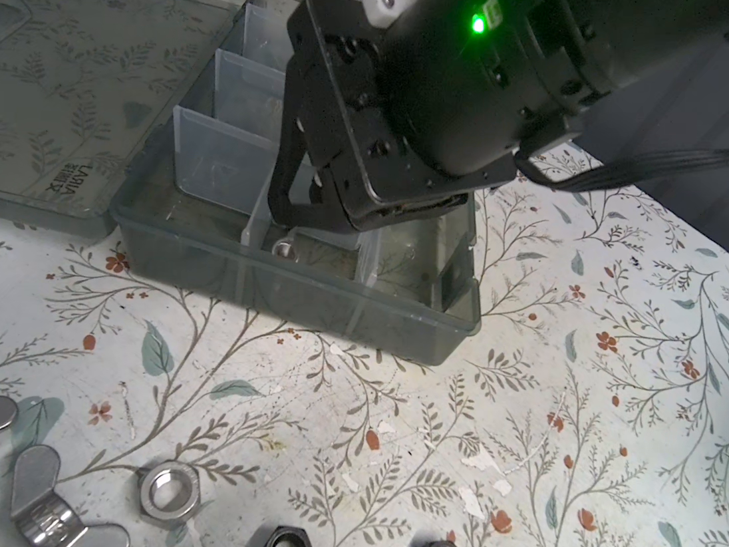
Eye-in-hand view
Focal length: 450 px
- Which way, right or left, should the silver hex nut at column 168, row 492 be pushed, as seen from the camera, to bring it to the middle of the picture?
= right
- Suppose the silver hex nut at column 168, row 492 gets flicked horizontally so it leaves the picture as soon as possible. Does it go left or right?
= left
